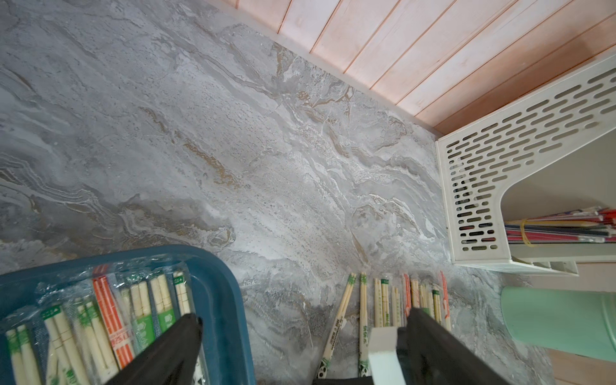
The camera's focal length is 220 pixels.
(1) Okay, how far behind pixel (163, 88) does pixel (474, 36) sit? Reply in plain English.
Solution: The additional distance from the camera to pixel (474, 36), beyond pixel (163, 88), is 4.4in.
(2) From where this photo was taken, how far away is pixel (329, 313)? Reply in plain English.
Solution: Pixel (329, 313) is at a depth of 10.4in.
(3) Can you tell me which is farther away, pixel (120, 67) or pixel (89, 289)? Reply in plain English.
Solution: When pixel (120, 67) and pixel (89, 289) are compared by camera distance, the farther is pixel (120, 67).
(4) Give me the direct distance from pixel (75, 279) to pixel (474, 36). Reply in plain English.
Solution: The actual distance between pixel (75, 279) and pixel (474, 36) is close to 22.6in.
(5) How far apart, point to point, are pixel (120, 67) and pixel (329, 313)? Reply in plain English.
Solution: Measured point to point, pixel (120, 67) and pixel (329, 313) are 13.5in apart.
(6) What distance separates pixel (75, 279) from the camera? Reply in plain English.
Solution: From the look of it, pixel (75, 279) is 6.5in from the camera.
